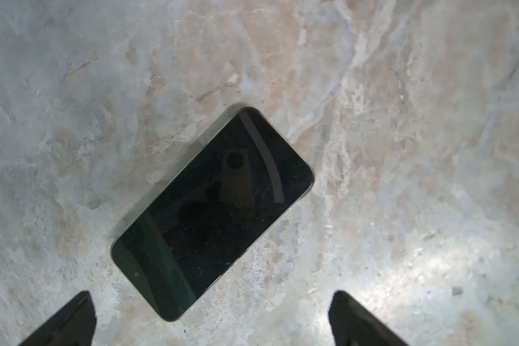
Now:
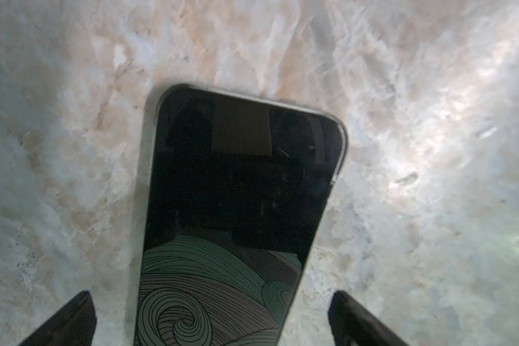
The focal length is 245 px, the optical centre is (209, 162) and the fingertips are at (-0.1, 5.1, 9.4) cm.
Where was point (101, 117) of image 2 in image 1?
[203, 96]
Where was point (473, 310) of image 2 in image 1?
[329, 331]
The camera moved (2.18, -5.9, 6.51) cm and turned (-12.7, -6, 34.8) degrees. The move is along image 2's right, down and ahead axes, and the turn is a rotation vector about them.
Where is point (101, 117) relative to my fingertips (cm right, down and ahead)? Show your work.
Same point in image 1: (203, 96)
Lens distortion: small
With the camera's turn undone = (203, 96) rotated by (12.7, 6, -34.8) degrees = (171, 46)
Parallax in y = 46 - 117 = -71 px
Pixels from centre = 46 - 162 = -116 px
Depth = (focal length * move down - pixels from centre * move ahead) / parallax = (245 * (-5.9) - (-116) * 6.51) / (-71) = (-1445.5 - (-755.16)) / (-71) = -690.34 / (-71) = 9.7 cm
Right of the camera = (x - centre x) * depth / focal length = (101 - 209) * 9.7 / 245 = -4.3 cm
Down from the camera = (y - centre y) * depth / focal length = (117 - 162) * 9.7 / 245 = -1.8 cm
From the fingertips = (right, down, depth) - fingertips = (-4.3, -1.8, 9.7) - (-0.1, 5.1, 9.4) = (-4.2, -6.9, 0.3) cm
If I closed now, would that point be between the fingertips? no
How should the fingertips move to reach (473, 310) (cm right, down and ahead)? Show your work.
Same point in image 1: (329, 331)
Lens distortion: small
With the camera's turn undone = (329, 331) rotated by (12.7, 6, -34.8) degrees = (410, 172)
Parallax in y = 172 - 310 = -138 px
Pixels from centre = 172 - 162 = 10 px
Depth = (focal length * move down - pixels from centre * move ahead) / parallax = (245 * (-5.9) - 10 * 6.51) / (-138) = (-1445.5 - 65.1) / (-138) = -1510.6 / (-138) = 10.9 cm
Right of the camera ≈ 11.8 cm
Down from the camera ≈ 6.1 cm
From the fingertips = (right, down, depth) - fingertips = (11.8, 6.1, 10.9) - (-0.1, 5.1, 9.4) = (11.9, 1.0, 1.5) cm
If I closed now, would that point be between the fingertips? no
